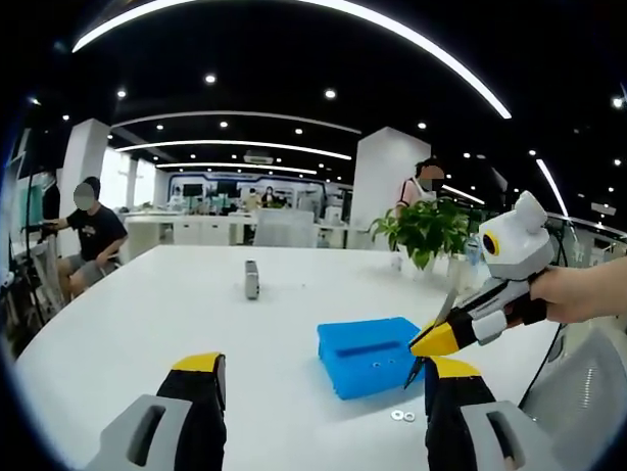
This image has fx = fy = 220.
Compute the depth of the potted plant at [429, 234] in camera coordinates. -> 67.6 centimetres.
Quick one: how much further out is pixel [242, 143] than the blue container at [371, 356]? -> 416.8 centimetres.
What's the distance from my viewpoint to pixel [189, 320]? -> 35.7 centimetres.
Compute the norm of the vector from the potted plant at [429, 234] to pixel [242, 143]. -> 481.4 centimetres.
